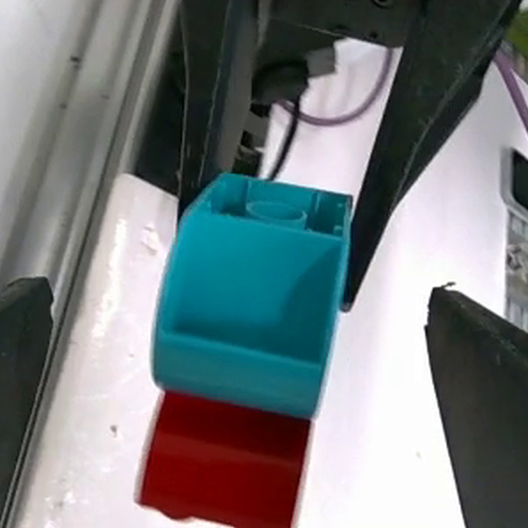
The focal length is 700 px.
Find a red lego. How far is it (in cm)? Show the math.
Pixel: (225, 463)
Edge pixels: (148, 450), (300, 483)
Size in the image = √((300 − 148)² + (483 − 450)²) = 156 px
Physical size ≈ 3.0 cm
Depth = focal length × physical size / size in the image = 700 × 3.0 / 156 = 13.5 cm
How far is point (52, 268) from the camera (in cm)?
46.0
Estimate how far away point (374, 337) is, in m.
0.641
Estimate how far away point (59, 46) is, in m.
0.488
